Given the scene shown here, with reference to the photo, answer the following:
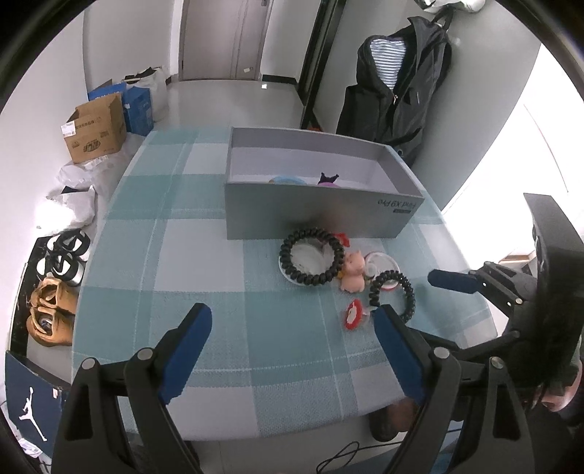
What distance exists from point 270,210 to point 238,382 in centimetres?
12.7

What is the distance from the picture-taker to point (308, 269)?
0.615 ft

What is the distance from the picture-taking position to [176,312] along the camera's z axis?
145 millimetres

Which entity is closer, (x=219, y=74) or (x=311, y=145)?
(x=311, y=145)

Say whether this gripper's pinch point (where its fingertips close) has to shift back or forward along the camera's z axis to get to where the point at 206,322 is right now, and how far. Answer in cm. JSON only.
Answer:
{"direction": "back", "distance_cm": 3.0}

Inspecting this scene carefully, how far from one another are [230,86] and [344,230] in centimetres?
209.4

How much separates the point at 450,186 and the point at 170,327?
0.519 meters

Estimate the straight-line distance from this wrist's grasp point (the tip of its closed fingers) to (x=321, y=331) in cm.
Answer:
4.6

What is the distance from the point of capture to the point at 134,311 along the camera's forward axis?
0.445 feet

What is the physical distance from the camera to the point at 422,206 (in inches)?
11.20

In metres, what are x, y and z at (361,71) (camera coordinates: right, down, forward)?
(0.135, -0.343, 0.319)

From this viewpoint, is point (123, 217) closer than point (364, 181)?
Yes

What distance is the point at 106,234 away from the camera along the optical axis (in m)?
0.164

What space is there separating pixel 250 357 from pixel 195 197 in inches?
6.49

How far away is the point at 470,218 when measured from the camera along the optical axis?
0.352 meters

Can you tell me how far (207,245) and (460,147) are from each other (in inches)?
19.09

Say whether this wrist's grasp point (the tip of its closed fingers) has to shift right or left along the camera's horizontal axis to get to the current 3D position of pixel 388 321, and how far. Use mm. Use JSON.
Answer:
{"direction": "right", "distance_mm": 44}

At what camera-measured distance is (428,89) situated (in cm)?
30.7

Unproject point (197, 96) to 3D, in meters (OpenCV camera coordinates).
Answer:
(-0.747, -1.204, 1.367)

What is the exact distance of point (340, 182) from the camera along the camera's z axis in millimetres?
270

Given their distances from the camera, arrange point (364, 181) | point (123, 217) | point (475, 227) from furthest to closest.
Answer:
1. point (475, 227)
2. point (364, 181)
3. point (123, 217)

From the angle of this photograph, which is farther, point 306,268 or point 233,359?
point 306,268

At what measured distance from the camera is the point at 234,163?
0.749ft

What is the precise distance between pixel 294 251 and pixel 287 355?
0.089 m

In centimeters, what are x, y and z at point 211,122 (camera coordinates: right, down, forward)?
(-47.3, -74.9, 112.4)

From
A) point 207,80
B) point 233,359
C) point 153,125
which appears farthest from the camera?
point 207,80

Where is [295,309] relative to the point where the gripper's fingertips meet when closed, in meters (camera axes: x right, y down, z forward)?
(0.003, 0.012, 0.036)
